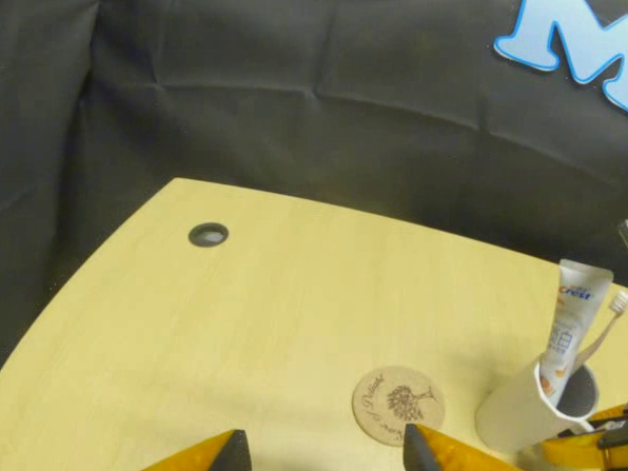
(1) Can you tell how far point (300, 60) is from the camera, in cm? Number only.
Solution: 60.6
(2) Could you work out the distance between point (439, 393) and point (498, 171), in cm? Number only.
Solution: 52.7
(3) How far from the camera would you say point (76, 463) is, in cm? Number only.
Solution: 18.1
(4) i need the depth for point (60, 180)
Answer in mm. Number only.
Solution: 683
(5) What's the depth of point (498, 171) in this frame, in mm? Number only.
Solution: 616
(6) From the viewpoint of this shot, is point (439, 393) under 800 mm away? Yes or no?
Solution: Yes
